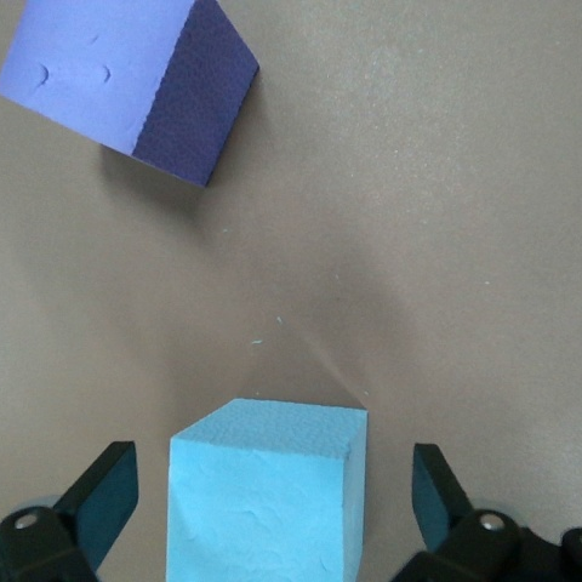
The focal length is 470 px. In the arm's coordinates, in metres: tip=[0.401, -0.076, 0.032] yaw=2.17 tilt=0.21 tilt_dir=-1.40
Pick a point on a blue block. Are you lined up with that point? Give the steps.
Blue block: pixel (148, 78)
Going straight down, the gripper lands at: (275, 473)
Error right in the image ≈ -0.035 m
Error up in the image ≈ 0.134 m
Image right, in the arm's axes = (cos(yaw), sin(yaw)) = (cos(2.17), sin(2.17)) = (-0.564, 0.826)
Image up, in the arm's axes = (-sin(yaw), cos(yaw)) = (-0.826, -0.564)
Move = error right * image right + error up * image up = -0.035 * (-0.564, 0.826) + 0.134 * (-0.826, -0.564) = (-0.091, -0.104) m
Goal = tip + move = (0.401, -0.076) + (-0.091, -0.104) = (0.310, -0.180) m
Length of the move = sqrt((-0.091)^2 + (-0.104)^2) = 0.138 m
Lined up (within 0.02 m)? 0.138 >= 0.02, so no
